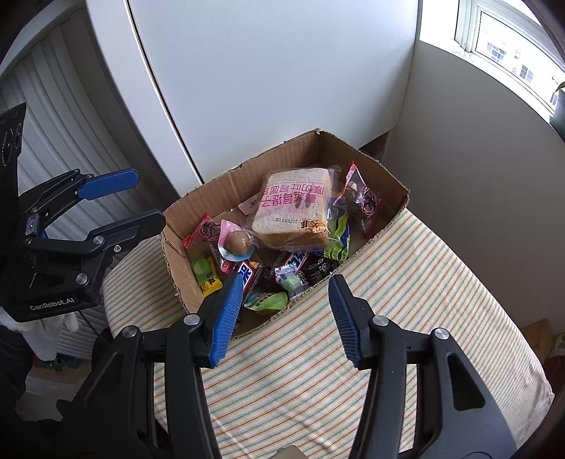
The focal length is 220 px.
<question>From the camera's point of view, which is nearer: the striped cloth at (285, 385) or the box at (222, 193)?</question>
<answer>the striped cloth</answer>
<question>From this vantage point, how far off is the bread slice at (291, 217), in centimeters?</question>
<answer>22 centimeters</answer>
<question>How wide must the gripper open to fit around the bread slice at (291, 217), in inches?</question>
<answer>3 inches</answer>
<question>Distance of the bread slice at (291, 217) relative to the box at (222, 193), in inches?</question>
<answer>4 inches</answer>
